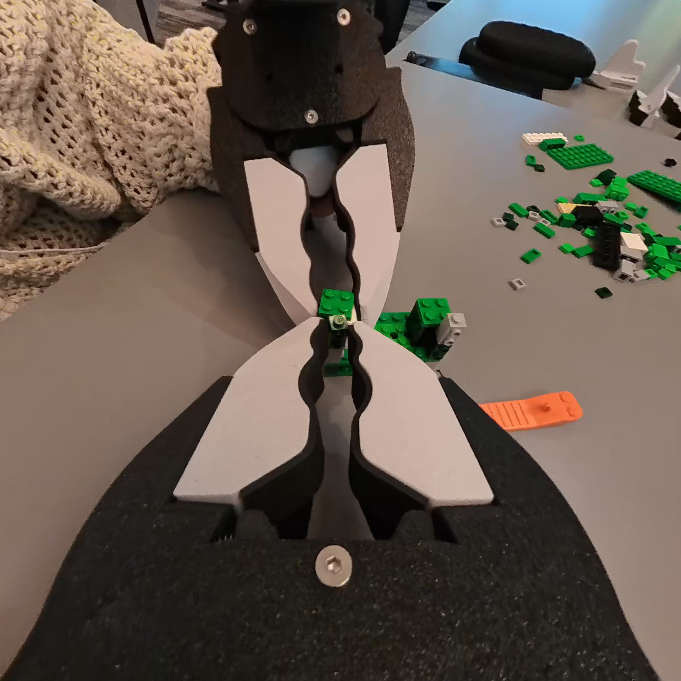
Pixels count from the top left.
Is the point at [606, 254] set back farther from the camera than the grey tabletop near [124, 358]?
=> yes
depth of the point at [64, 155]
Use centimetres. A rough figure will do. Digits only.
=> 22
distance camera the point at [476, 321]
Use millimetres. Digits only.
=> 211
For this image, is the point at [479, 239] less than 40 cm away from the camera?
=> yes
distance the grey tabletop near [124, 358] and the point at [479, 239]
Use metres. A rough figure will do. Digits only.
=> 0.26
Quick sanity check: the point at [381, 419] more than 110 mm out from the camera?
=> no
